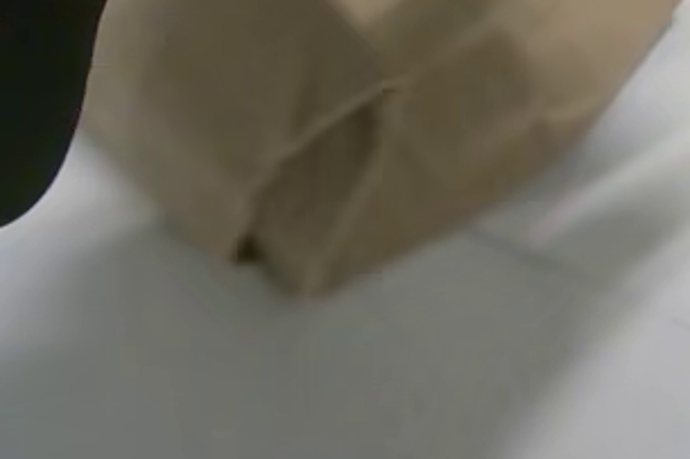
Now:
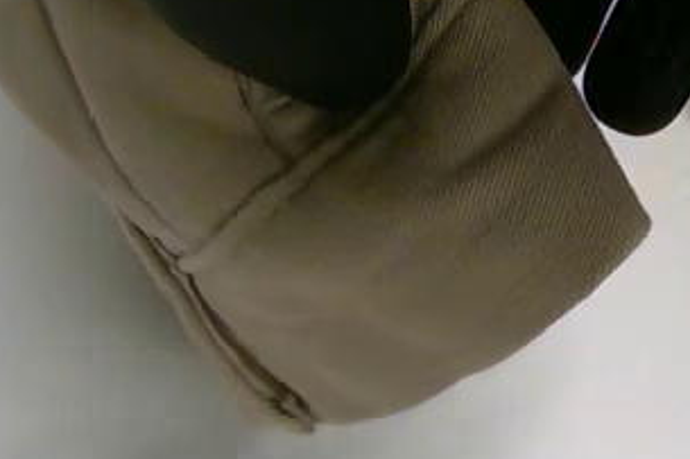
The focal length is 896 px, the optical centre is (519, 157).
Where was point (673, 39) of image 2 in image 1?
moved
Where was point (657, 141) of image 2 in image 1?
out of view
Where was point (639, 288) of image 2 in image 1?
out of view
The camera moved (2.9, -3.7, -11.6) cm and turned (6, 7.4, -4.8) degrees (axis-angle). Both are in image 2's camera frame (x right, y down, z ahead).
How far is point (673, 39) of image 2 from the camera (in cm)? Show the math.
Same point in image 1: it moved, so can't triangulate
Estimated depth: about 13.9 cm
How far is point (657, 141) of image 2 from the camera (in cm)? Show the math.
Same point in image 1: out of view, so can't triangulate
Estimated depth: about 67.0 cm
